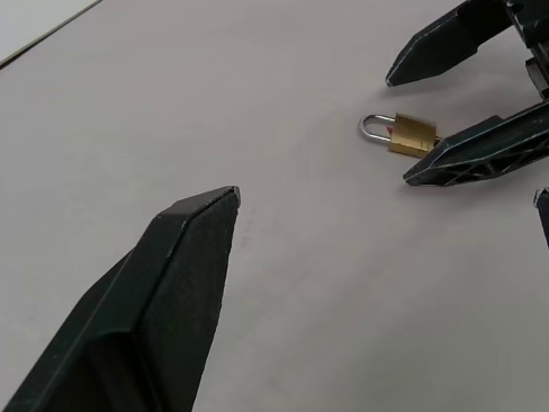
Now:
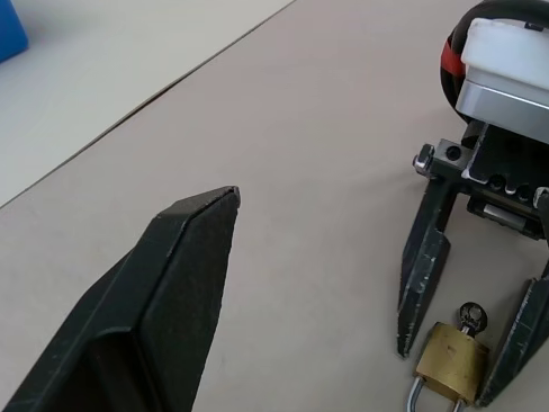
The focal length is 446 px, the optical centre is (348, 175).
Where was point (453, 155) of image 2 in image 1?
moved
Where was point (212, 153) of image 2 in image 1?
[75, 120]
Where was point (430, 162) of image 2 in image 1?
moved
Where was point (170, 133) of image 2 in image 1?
[23, 101]
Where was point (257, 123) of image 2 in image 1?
[128, 84]
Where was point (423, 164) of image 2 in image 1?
moved
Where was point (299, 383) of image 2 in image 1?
hidden
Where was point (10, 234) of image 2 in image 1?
out of view
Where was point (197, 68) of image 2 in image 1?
[53, 27]
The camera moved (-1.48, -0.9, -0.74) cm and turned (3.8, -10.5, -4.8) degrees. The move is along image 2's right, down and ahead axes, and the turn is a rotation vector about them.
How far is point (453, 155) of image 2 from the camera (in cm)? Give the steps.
Same point in image 1: it moved, so can't triangulate
Depth by eye ≈ 17.4 cm
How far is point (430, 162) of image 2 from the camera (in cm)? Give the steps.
Same point in image 1: it moved, so can't triangulate
Depth by eye ≈ 17.7 cm
